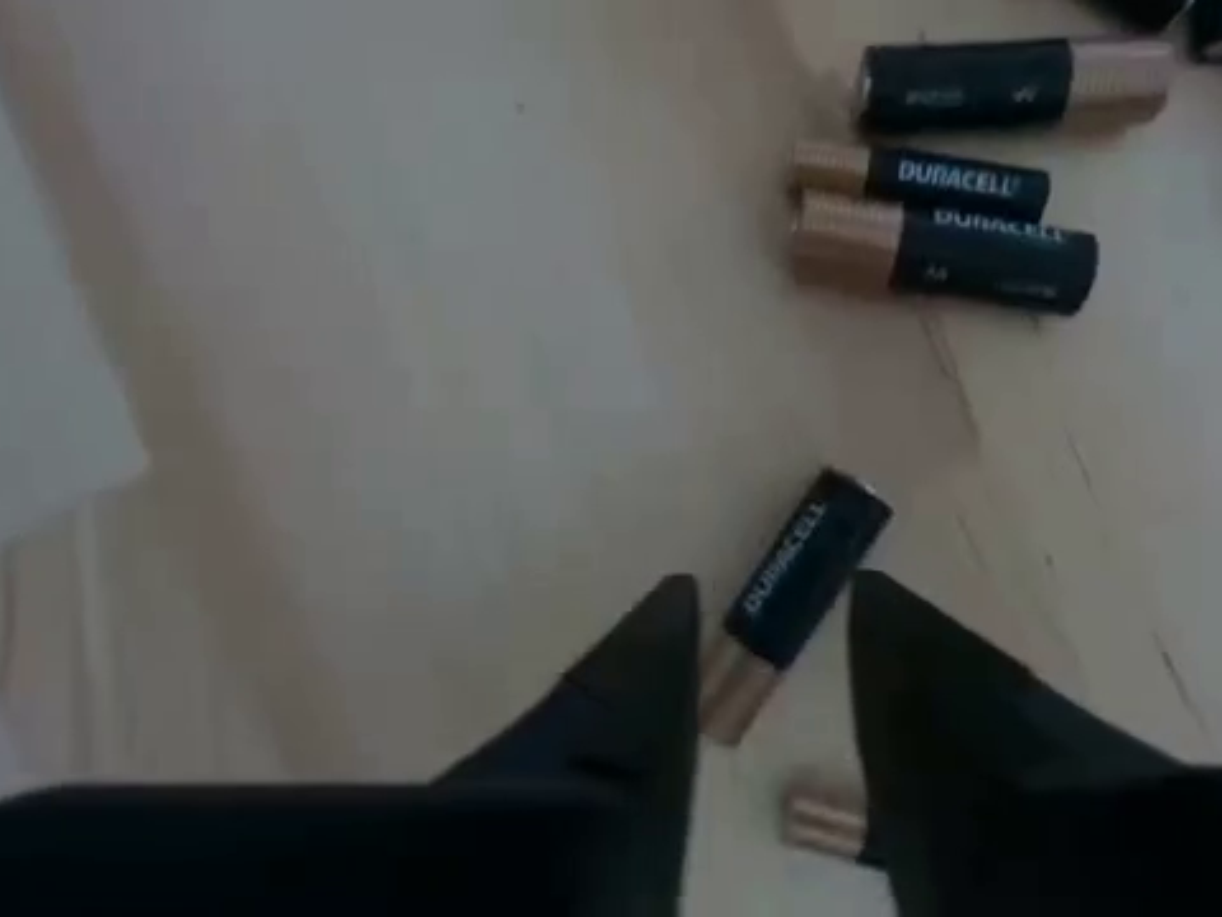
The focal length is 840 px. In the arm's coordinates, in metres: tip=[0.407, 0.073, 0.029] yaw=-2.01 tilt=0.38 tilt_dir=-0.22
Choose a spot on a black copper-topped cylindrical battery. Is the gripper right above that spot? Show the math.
Black copper-topped cylindrical battery: pixel (889, 174)
Spot straight below the gripper: (760, 580)
Error right in the image ≈ 0.020 m
Error up in the image ≈ 0.066 m
Image right, in the arm's axes = (cos(yaw), sin(yaw)) = (cos(-2.01), sin(-2.01)) = (-0.425, -0.905)
Image up, in the arm's axes = (-sin(yaw), cos(yaw)) = (0.905, -0.425)
Move = error right * image right + error up * image up = 0.020 * (-0.425, -0.905) + 0.066 * (0.905, -0.425) = (0.051, -0.046) m
New position = tip + move = (0.407, 0.073) + (0.051, -0.046) = (0.458, 0.027) m
Length of the move = sqrt(0.051^2 + (-0.046)^2) = 0.069 m
Lined up (within 0.02 m)? 0.069 >= 0.02, so no
